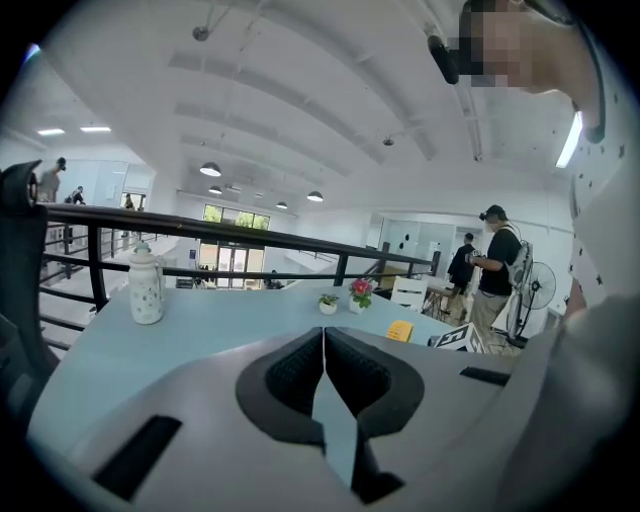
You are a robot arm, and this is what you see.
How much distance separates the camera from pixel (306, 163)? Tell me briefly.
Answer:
Around 4.70 m.
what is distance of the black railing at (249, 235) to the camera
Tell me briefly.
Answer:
Close to 0.67 m.
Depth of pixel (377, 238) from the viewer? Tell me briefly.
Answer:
I'd estimate 5.55 m.
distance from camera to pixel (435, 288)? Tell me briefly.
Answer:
Somewhere near 1.45 m.
